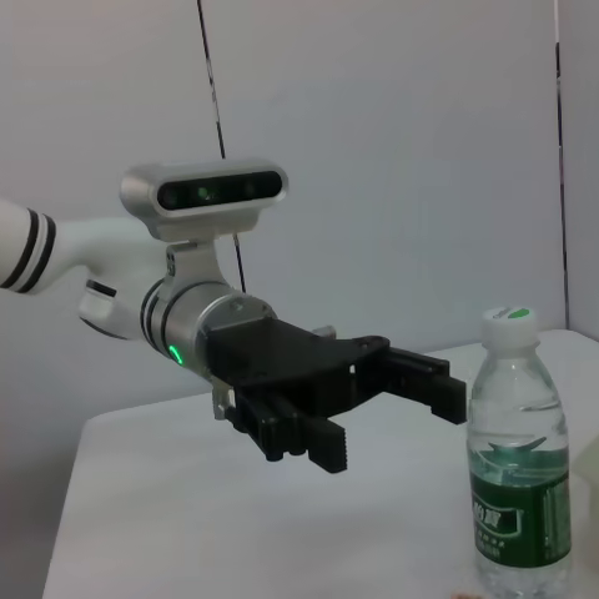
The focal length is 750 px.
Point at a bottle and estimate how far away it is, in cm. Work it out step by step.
Location: (516, 417)
Edges: (469, 454), (568, 452)
Apparent size = √((568 - 469)² + (454 - 452)²) = 99 px
True size ≈ 5.7 cm
Distance = focal length · true size / apparent size = 750 · 5.7 / 99 = 43.2 cm
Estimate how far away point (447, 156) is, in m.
0.888
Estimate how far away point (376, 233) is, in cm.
89.5
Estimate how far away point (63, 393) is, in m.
0.865
